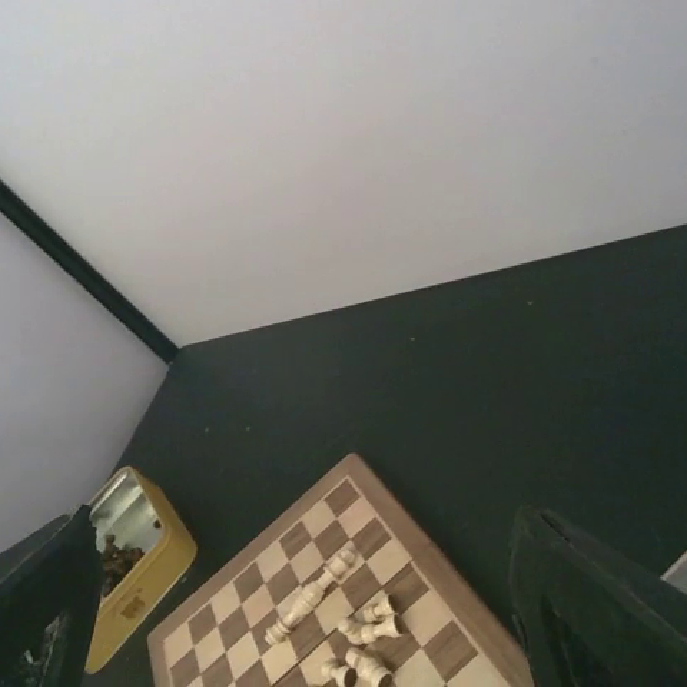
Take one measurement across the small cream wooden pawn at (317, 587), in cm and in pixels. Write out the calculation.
True size: about 11.0 cm
Edge pixels: (267, 642), (354, 549)
Apparent size = sqrt((354 - 267)^2 + (642 - 549)^2) = 127 px
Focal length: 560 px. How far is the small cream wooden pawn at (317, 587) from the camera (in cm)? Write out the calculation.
Distance = focal length * true size / apparent size = 560 * 11.0 / 127 = 48.5 cm
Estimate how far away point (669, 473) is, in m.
0.407
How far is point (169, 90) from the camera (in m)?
0.654
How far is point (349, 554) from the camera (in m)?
0.491
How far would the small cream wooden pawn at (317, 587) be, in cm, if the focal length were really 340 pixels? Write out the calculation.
Distance = focal length * true size / apparent size = 340 * 11.0 / 127 = 29.4 cm
